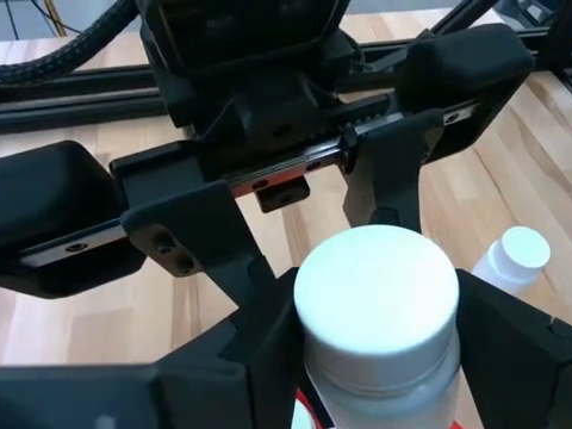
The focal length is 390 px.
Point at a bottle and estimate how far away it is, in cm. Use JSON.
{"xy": [375, 281], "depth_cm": 8.3}
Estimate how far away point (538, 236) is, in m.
0.284
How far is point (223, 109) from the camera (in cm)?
11.3
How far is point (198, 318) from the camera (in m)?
0.305
